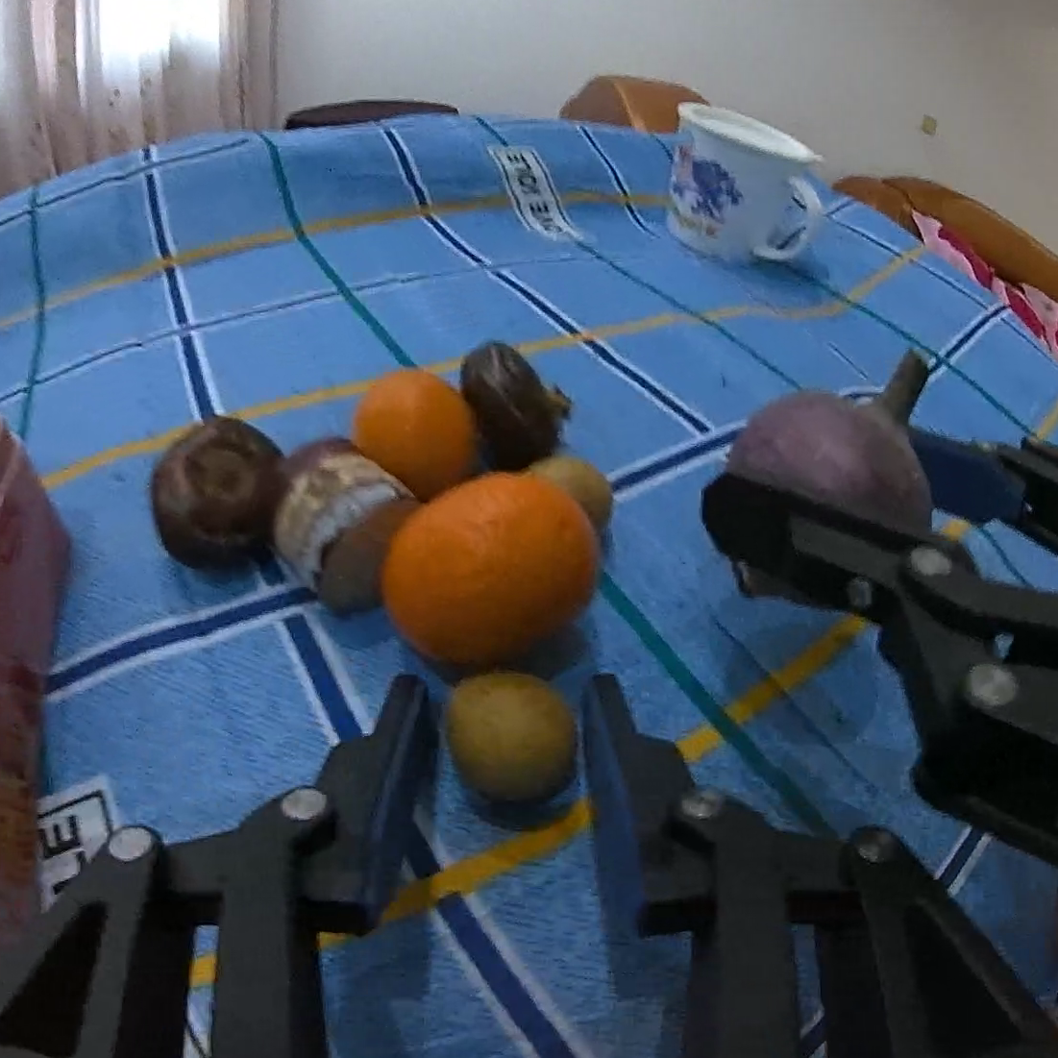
Judging by the image, how wide do you think the small yellow-green fruit near (512, 735) is?
Answer: about 2.5 cm
So how far away from us is the small yellow-green fruit near (512, 735) in this picture?
Answer: about 10.6 cm
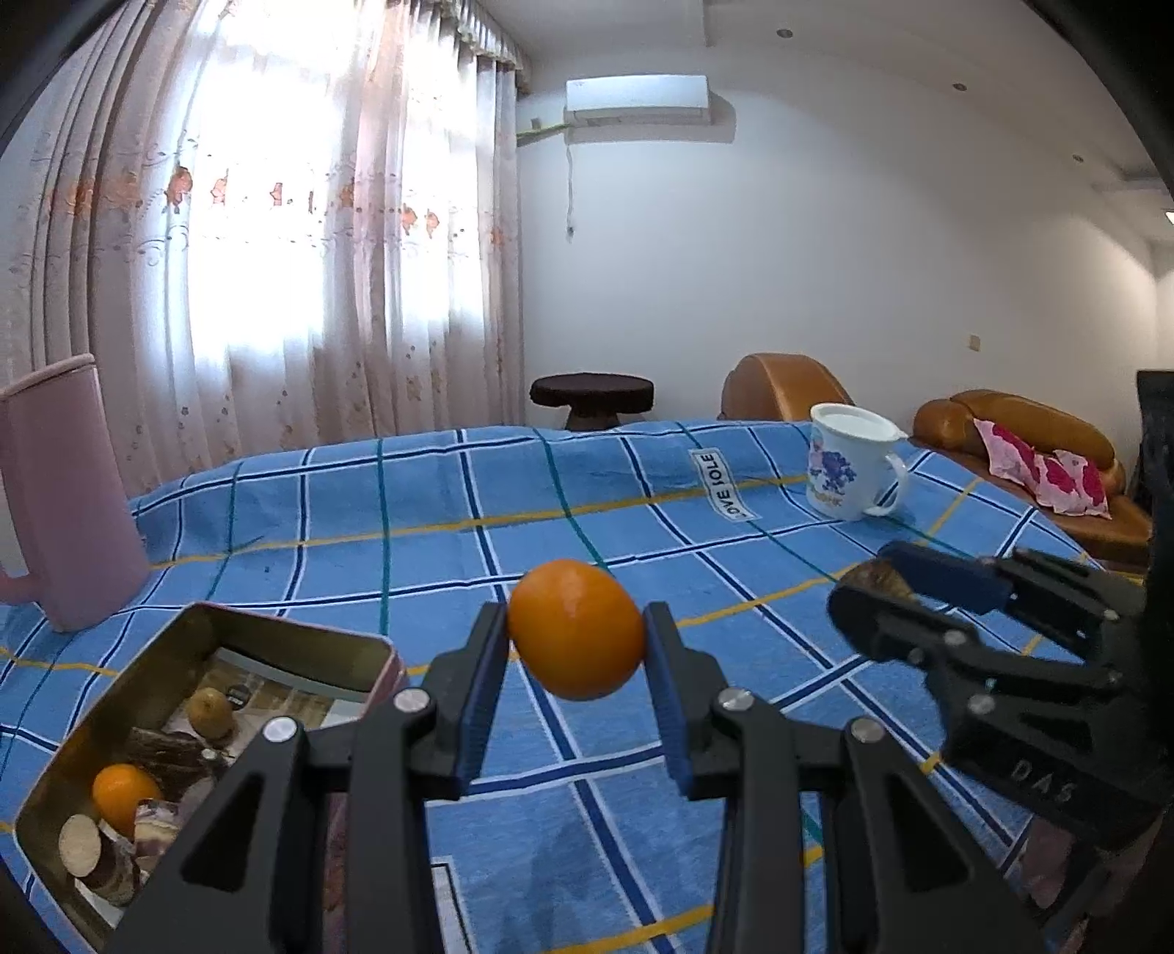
Judging by the image, how wide do you think the orange near (577, 630) is?
Answer: about 3.2 cm
So how far away from us is the orange near (577, 630) in this picture?
Answer: about 10.5 cm
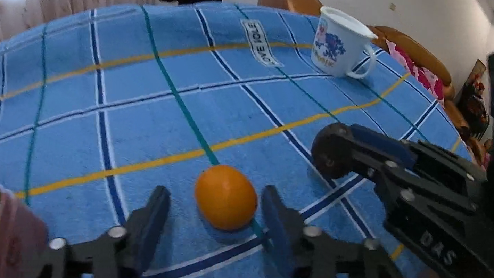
So how far away from us is the orange near (226, 197) in this picture?
Answer: about 11.0 cm
